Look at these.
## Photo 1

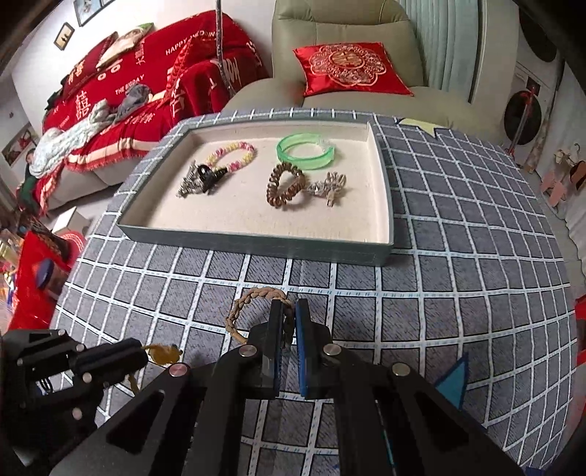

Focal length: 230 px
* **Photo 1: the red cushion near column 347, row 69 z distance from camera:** 618mm
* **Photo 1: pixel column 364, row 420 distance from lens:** 45mm
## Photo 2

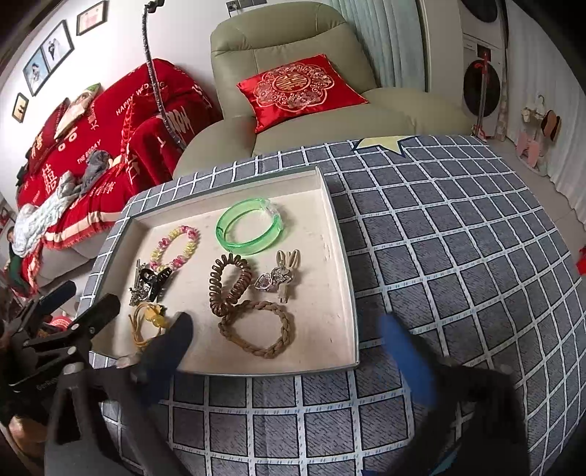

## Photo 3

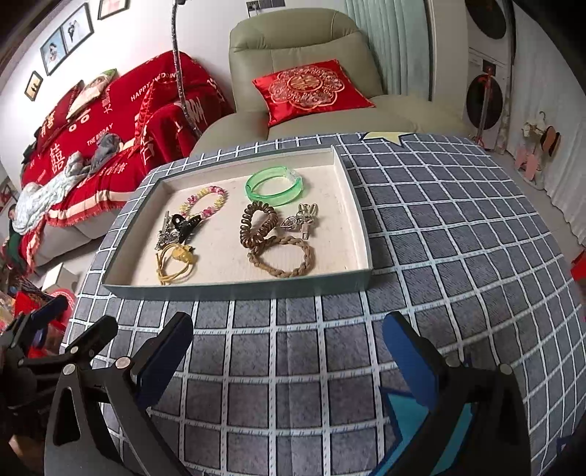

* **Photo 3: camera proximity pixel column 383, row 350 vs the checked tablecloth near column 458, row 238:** Pixel column 383, row 350
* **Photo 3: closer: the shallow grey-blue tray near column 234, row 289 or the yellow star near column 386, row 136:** The shallow grey-blue tray
